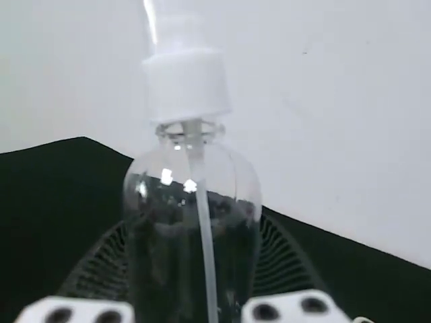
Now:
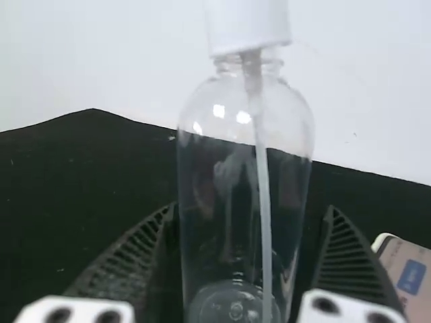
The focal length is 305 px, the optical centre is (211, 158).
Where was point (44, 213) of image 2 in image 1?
[21, 261]
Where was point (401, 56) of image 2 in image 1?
[377, 134]
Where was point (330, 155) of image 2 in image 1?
[307, 214]
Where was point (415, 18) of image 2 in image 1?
[392, 102]
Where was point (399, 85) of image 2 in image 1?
[374, 159]
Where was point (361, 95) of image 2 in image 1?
[339, 163]
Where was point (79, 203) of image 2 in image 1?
[58, 252]
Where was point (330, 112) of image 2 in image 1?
[309, 174]
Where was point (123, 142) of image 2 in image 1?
[107, 181]
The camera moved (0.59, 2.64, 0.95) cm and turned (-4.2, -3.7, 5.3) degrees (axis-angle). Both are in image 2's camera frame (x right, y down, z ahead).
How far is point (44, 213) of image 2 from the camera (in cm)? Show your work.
Match in image 1: (21, 261)
Lens distortion: small
Without the rotation = (21, 261) rotated by (4.2, 3.7, -5.3) degrees = (60, 249)
Parallax in y = 249 − 213 = 36 px
Pixels from centre = 249 − 158 = 91 px
Depth = (focal length × move down − pixels from centre × move ahead) ÷ parallax = (305 × 2.64 − 91 × 0.95) ÷ 36 = (805.2 − 86.45) ÷ 36 = 718.75 ÷ 36 = 20.0 cm
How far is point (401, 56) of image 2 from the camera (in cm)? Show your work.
Match in image 1: (377, 134)
Lens distortion: small
Without the rotation = (377, 134) rotated by (4.2, 3.7, -5.3) degrees = (401, 93)
Parallax in y = 93 − 56 = 37 px
Pixels from centre = 93 − 158 = -65 px
Depth = (focal length × move down − pixels from centre × move ahead) ÷ parallax = (305 × 2.64 − (-65) × 0.95) ÷ 37 = (805.2 − (-61.75)) ÷ 37 = 866.95 ÷ 37 = 23.4 cm
